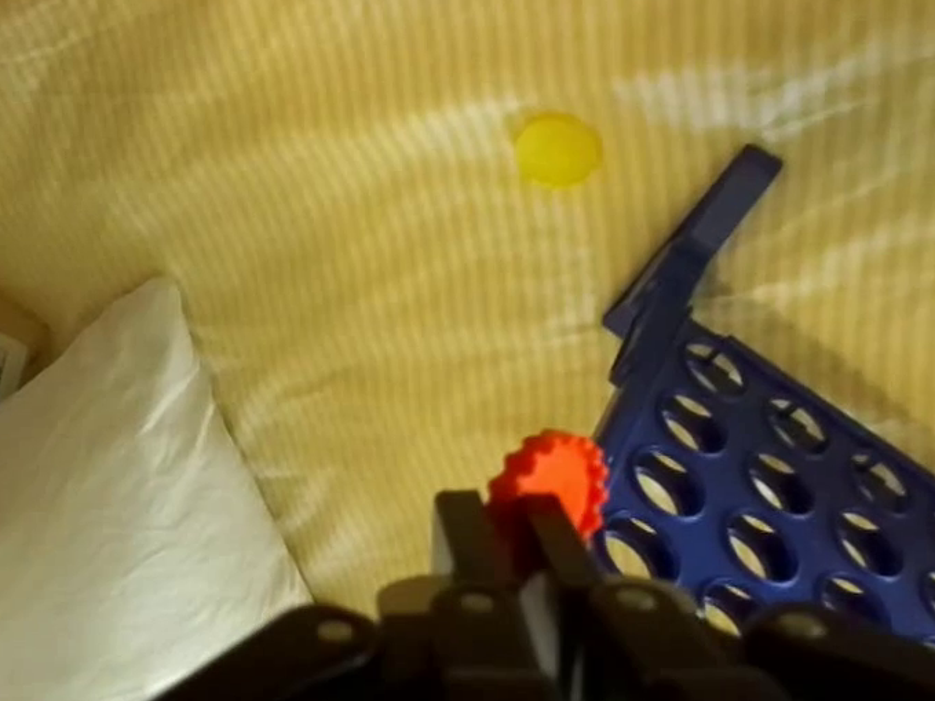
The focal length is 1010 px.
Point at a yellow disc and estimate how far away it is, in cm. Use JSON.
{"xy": [559, 141], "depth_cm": 38.5}
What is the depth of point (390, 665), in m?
0.12
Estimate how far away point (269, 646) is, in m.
0.12
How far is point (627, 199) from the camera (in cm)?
39.4
